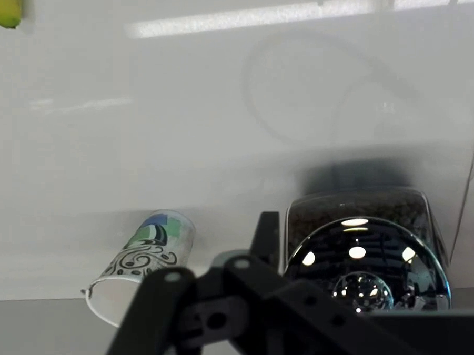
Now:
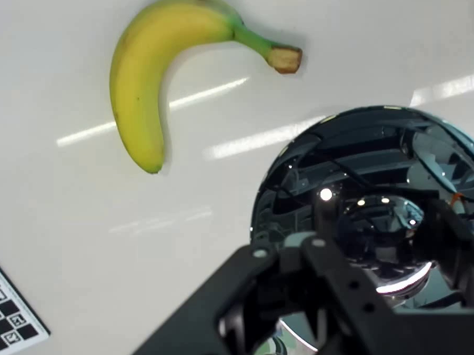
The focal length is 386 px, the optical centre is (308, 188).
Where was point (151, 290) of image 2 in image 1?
[26, 165]
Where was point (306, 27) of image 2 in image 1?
out of view
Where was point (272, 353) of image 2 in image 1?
[151, 239]
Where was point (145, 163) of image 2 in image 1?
out of view
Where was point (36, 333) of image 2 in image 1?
out of view
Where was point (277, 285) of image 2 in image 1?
on the gripper
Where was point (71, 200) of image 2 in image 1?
out of view
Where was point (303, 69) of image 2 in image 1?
out of view
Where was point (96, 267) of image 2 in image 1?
out of view
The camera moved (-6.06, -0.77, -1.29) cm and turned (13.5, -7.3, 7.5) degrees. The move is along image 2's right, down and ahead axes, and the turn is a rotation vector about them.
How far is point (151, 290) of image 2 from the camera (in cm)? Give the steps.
Same point in image 1: (26, 165)
Lens distortion: small
With the camera's turn undone = (26, 165) rotated by (-13.5, 7.3, -7.5) degrees = (95, 287)
Disparity in x = 95 - 151 = -56 px
Pixels from centre = 95 - 308 = -213 px
Depth = (focal length × move right - pixels from centre × move ahead) / disparity = (386 × (-6.06) - (-213) × (-1.29)) / (-56) = (-2339.16 - 274.77) / (-56) = -2613.93 / (-56) = 46.7 cm
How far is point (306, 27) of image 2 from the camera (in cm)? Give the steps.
Same point in image 1: out of view, so can't triangulate
Estimated depth ≈ 32.5 cm
